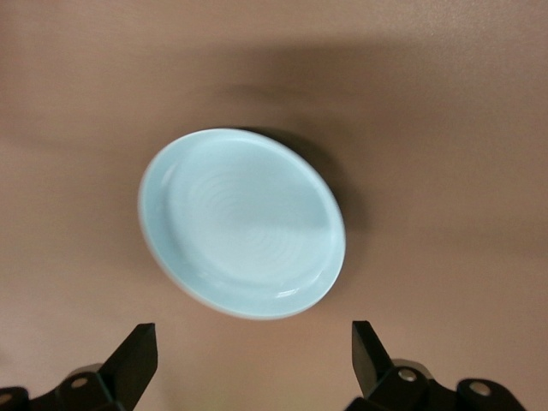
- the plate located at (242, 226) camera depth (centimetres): 29.9
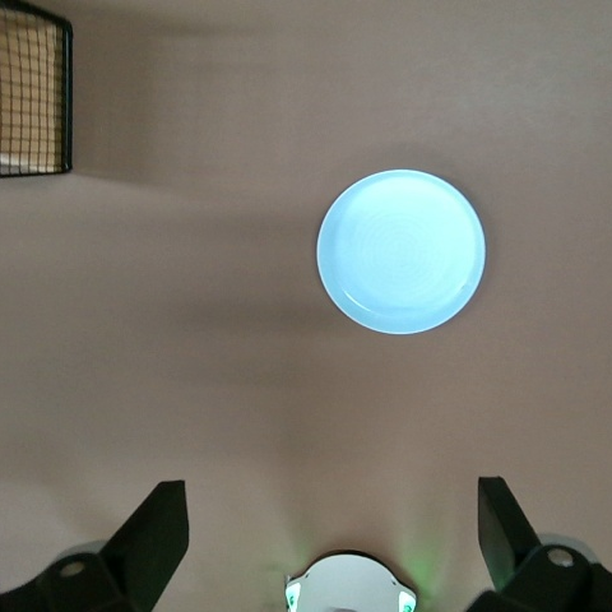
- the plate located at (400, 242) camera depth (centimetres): 55.7
